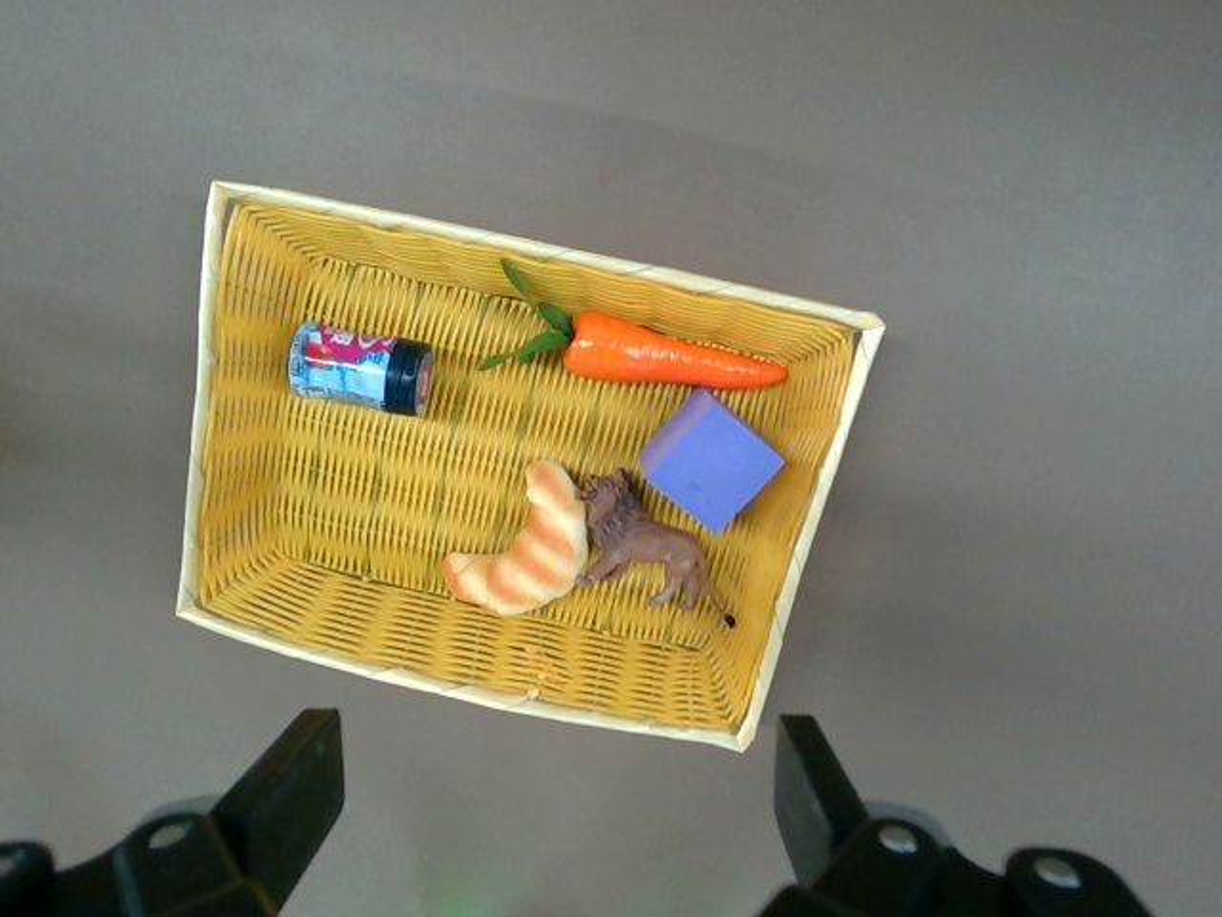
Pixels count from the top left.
| width of the brown basket | 38.2 centimetres |
| dist the brown basket at (x=329, y=507) to the carrot at (x=608, y=348) | 23.0 centimetres |
